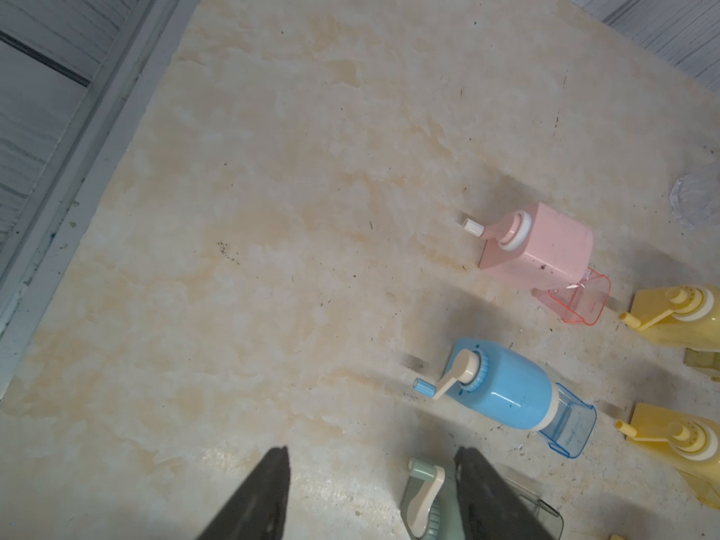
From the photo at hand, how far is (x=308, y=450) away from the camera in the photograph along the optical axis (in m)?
0.273

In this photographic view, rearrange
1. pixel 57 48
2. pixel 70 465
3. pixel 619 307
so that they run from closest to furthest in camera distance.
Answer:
pixel 70 465 → pixel 57 48 → pixel 619 307

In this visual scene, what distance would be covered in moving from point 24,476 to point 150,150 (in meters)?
0.267

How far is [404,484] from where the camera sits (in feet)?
0.933

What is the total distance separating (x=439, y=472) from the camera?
22.1 cm

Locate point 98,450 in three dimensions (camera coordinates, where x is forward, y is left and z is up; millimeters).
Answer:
(243, 215, -138)

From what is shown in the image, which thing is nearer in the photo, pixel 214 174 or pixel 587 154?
pixel 214 174

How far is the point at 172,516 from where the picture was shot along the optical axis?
0.806 ft

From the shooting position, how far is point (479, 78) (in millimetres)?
357

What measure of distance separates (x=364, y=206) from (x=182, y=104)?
195mm

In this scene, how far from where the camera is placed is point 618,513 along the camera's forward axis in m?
0.320

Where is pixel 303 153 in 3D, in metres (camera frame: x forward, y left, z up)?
(0.306, 0.056, 0.108)

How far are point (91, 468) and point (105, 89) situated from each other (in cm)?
30.7

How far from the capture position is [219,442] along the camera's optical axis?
0.853ft

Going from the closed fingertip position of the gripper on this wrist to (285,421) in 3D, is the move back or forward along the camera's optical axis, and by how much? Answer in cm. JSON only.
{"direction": "forward", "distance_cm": 17.8}

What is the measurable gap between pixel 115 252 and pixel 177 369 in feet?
0.360

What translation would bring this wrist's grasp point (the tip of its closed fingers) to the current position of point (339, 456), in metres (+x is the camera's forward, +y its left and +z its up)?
(0.183, 0.020, -0.110)

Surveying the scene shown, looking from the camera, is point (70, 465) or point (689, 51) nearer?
point (70, 465)

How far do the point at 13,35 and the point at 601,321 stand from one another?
1.981ft

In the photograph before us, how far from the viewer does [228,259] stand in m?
0.280

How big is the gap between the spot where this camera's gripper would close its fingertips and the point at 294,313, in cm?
20.1

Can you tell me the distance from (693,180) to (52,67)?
67.4 centimetres

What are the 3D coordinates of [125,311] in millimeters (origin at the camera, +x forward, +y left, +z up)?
(259, 202, -34)

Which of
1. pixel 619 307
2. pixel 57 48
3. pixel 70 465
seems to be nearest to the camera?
pixel 70 465

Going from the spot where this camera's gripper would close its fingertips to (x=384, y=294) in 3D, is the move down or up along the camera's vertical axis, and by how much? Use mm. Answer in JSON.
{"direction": "up", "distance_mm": 29}

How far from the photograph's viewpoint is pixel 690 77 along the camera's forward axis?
420 millimetres
